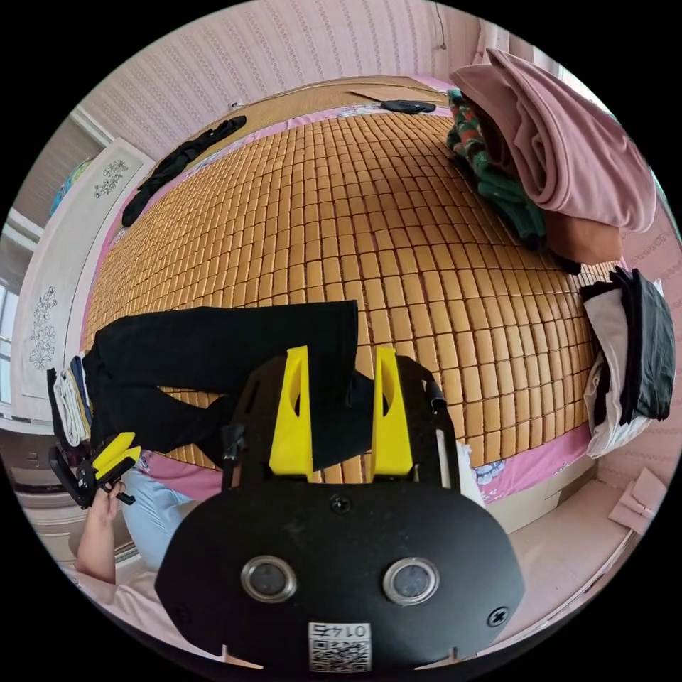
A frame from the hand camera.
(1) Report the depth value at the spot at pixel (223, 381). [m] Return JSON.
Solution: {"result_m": 0.238}
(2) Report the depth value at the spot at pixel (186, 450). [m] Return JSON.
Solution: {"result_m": 0.233}
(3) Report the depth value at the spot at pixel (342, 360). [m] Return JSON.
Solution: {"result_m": 0.216}
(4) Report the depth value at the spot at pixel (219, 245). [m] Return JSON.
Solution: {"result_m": 0.287}
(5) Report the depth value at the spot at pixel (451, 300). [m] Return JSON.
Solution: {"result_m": 0.204}
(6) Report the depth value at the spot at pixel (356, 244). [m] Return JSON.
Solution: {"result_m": 0.238}
